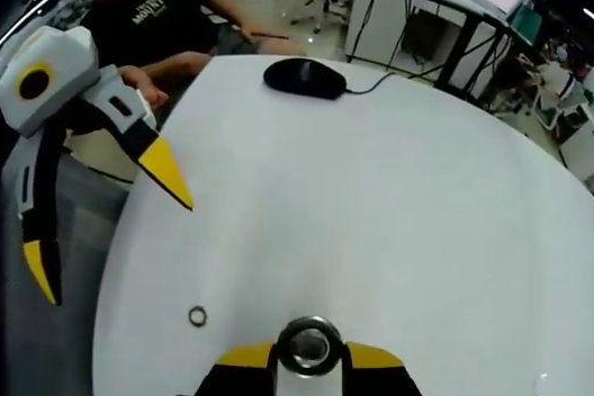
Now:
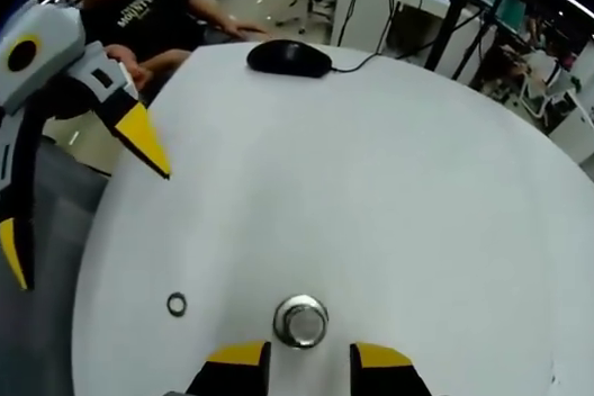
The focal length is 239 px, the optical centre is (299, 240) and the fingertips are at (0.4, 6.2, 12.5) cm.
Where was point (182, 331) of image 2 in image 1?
[200, 339]
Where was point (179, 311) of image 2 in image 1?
[200, 323]
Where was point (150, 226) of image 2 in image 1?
[170, 243]
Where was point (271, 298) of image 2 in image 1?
[279, 312]
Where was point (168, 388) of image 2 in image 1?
[176, 391]
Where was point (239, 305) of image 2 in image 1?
[250, 317]
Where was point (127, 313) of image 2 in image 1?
[149, 321]
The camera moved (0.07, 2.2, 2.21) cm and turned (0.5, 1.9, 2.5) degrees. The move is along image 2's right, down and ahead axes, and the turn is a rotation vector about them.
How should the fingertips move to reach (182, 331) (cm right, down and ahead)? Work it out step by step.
Match in image 1: (200, 339)
Lens distortion: too large to triangulate
Depth: about 15.9 cm
Right of the camera: about -8.9 cm
Down from the camera: about 7.0 cm
From the fingertips = (right, down, depth) - fingertips = (-8.9, 7.0, 15.9) - (0.4, 6.2, 12.5) = (-9.3, 0.8, 3.4) cm
If I closed now, would that point be between the fingertips? no
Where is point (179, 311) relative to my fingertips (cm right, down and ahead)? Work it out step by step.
Match in image 1: (200, 323)
Lens distortion: noticeable, but triangulation still works here
Corrected for the turn = (200, 323) rotated by (-0.5, -1.9, -2.5) degrees = (194, 331)
Disparity in y = 331 - 311 = 20 px
Pixels from centre = 331 - 240 = 91 px
Depth = (focal length * move down - pixels from centre * move ahead) / disparity = (239 * 2.2 - 91 * 2.21) / 20 = (525.8 - 201.11) / 20 = 324.69 / 20 = 16.2 cm
Right of the camera: about -9.2 cm
Down from the camera: about 5.5 cm
From the fingertips = (right, down, depth) - fingertips = (-9.2, 5.5, 16.2) - (0.4, 6.2, 12.5) = (-9.6, -0.7, 3.7) cm
If I closed now, would that point be between the fingertips? no
